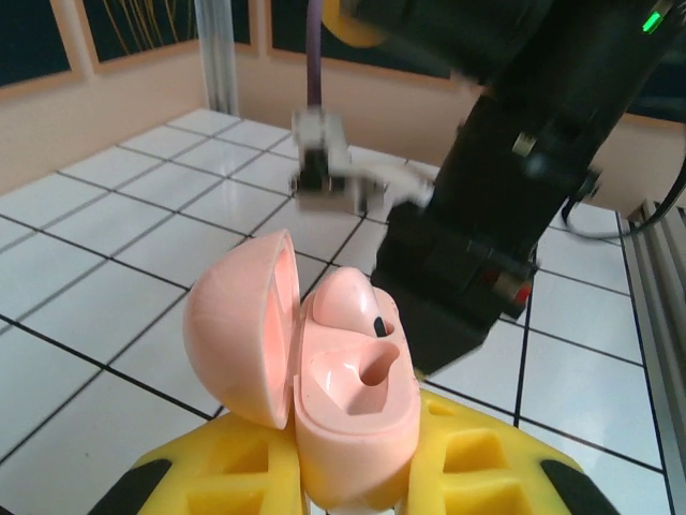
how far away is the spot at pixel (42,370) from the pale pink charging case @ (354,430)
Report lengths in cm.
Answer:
The distance is about 35.0 centimetres.
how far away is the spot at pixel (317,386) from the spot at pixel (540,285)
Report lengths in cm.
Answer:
The distance is about 42.8 centimetres.
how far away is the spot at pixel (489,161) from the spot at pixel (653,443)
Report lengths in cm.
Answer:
The distance is about 27.4 centimetres.
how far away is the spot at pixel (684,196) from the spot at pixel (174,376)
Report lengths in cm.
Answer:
The distance is about 69.6 centimetres.
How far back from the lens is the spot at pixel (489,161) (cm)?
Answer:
17.5 centimetres.
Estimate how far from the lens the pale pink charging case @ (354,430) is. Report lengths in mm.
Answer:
Close to 61 millimetres.
